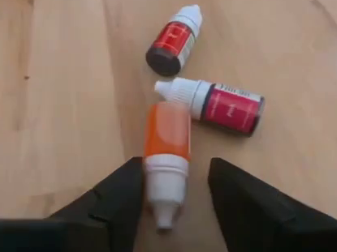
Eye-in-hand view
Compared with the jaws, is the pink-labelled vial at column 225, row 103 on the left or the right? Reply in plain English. My answer: right.
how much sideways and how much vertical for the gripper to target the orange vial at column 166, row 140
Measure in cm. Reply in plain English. Move the gripper 0.7 centimeters left and 1.6 centimeters up.
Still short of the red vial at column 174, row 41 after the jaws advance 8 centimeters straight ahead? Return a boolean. False
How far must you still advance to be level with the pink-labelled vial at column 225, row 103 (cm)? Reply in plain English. I'd say 0.7 centimeters.
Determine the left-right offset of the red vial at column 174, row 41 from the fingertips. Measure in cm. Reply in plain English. 0.3 centimeters left, roughly.
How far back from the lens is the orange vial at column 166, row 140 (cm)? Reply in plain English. 9.6 centimeters from the camera.
